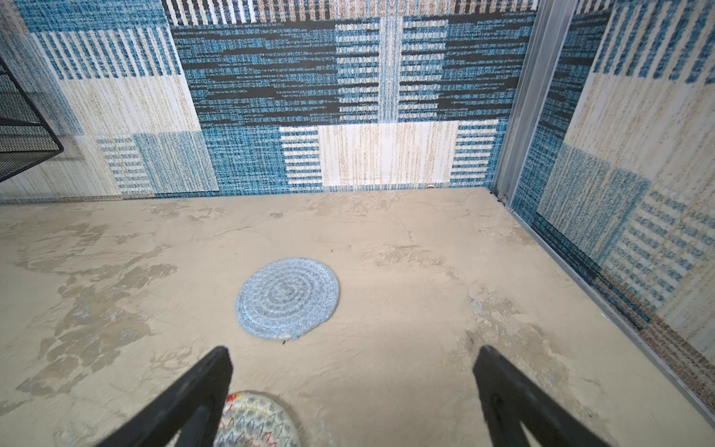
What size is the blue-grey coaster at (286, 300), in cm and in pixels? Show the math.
True span ~ 10.6 cm
Edges: (242, 327), (330, 270)
Apparent span = sqrt((330 - 242)**2 + (327 - 270)**2) = 105 px
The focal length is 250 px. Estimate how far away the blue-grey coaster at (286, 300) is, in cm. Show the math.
Distance = focal length * true span / apparent span = 250 * 10.6 / 105 = 25.2 cm
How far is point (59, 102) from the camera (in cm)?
43.0
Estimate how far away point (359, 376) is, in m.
0.21
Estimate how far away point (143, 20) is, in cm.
37.7
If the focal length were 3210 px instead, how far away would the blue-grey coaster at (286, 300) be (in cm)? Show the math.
Distance = focal length * true span / apparent span = 3210 * 10.6 / 105 = 324.1 cm
